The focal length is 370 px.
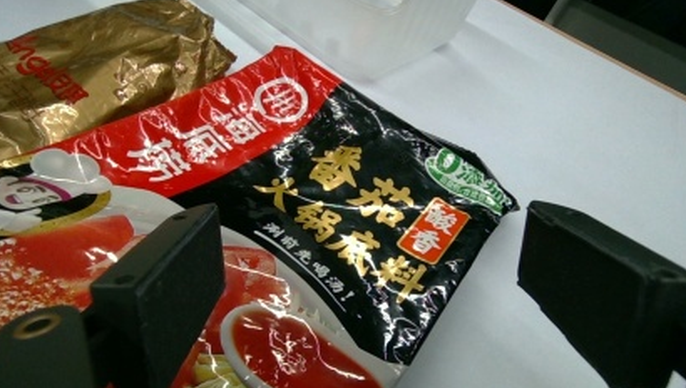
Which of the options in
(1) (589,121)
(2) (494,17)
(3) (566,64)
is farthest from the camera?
(2) (494,17)

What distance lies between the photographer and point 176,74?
16.4cm

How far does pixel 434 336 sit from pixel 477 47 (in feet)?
0.86

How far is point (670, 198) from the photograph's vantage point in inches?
9.48

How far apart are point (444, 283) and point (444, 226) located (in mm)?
27

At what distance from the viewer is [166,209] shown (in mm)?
123

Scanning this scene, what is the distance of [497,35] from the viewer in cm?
34.0

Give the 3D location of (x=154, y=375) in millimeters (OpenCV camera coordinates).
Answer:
(-31, 30, 60)

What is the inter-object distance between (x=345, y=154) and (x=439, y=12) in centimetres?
14.5

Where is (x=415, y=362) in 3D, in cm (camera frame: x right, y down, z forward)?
(2.8, 6.5, 14.1)

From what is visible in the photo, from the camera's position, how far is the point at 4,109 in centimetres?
13.7

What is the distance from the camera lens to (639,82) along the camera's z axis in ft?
1.12

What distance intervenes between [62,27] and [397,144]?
0.17 meters

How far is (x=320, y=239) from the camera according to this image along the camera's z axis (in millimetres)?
138

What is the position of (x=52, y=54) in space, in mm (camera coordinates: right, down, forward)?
(-128, -62, 158)

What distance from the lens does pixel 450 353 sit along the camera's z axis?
145 mm

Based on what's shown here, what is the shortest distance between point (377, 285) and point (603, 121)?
0.864ft

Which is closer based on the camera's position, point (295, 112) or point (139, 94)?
point (139, 94)

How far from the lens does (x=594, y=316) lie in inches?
2.81

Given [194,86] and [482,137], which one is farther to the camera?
[482,137]

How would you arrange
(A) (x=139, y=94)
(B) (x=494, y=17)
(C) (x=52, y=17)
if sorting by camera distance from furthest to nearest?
(B) (x=494, y=17) > (C) (x=52, y=17) > (A) (x=139, y=94)

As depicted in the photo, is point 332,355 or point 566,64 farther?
point 566,64

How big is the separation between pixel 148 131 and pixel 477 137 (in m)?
0.19
